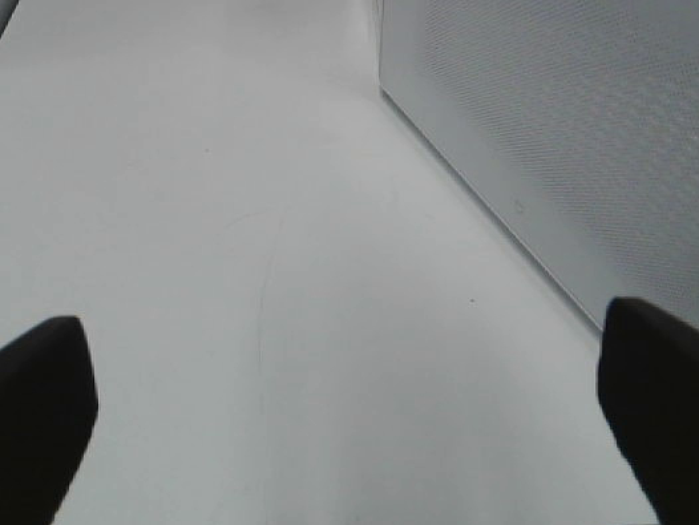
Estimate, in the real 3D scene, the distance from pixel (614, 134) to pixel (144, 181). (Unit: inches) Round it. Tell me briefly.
From pixel (614, 134) to pixel (144, 181) it is 13 in.
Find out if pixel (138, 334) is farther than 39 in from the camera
no
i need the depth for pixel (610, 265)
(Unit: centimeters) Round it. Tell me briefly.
Looking through the camera, pixel (610, 265) is about 37 cm away.
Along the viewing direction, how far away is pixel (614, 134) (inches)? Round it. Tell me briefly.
The z-distance from the camera to pixel (614, 134) is 13 in.
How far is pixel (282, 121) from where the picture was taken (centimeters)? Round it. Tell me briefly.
Looking through the camera, pixel (282, 121) is about 53 cm away.
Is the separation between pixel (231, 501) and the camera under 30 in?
yes
